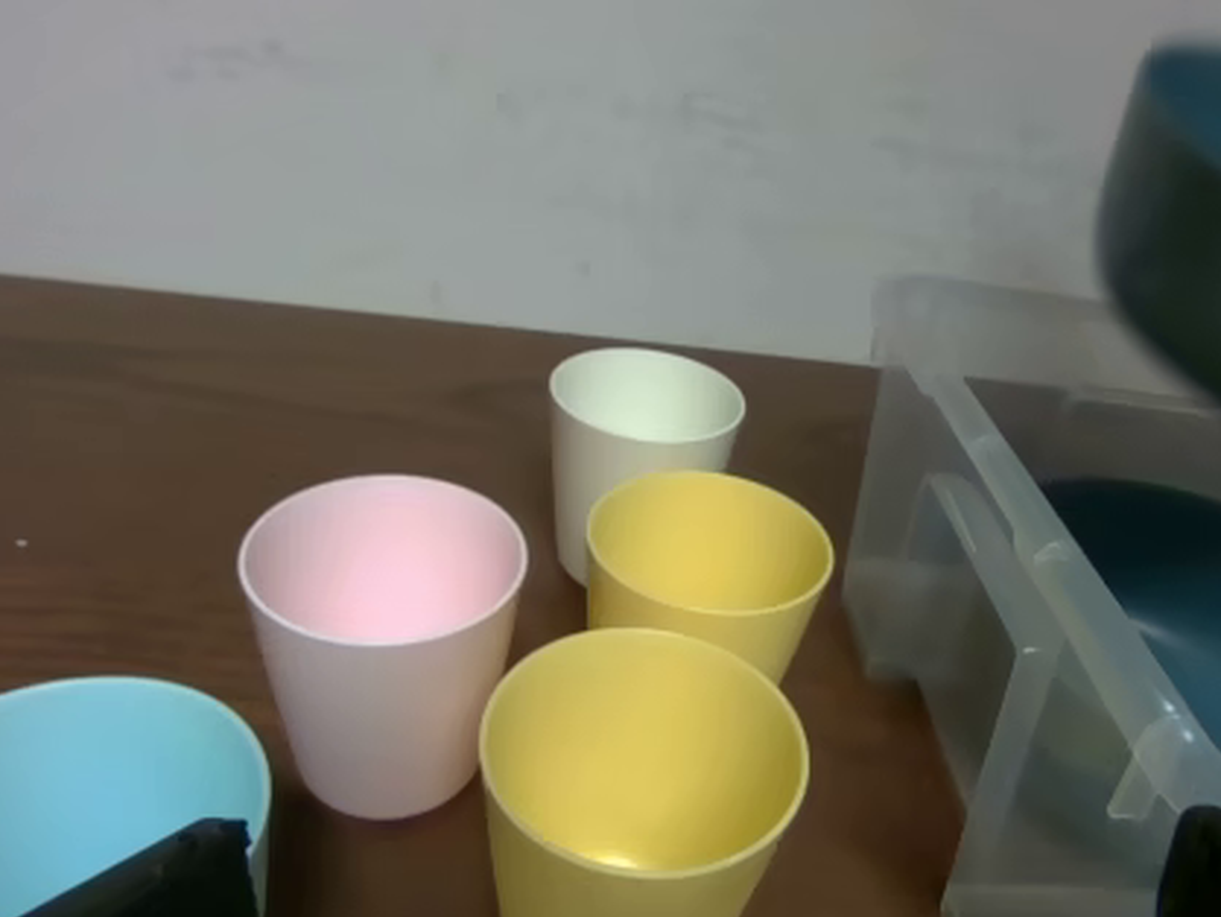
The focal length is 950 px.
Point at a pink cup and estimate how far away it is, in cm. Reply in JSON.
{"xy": [381, 565], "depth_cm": 29.5}
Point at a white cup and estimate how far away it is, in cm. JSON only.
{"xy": [647, 407], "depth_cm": 39.0}
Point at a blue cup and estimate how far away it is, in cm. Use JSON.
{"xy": [56, 775], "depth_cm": 20.8}
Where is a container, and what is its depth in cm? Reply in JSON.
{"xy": [1082, 757], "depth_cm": 19.7}
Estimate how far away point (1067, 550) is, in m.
0.216
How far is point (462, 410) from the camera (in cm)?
49.7
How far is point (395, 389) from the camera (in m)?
0.503
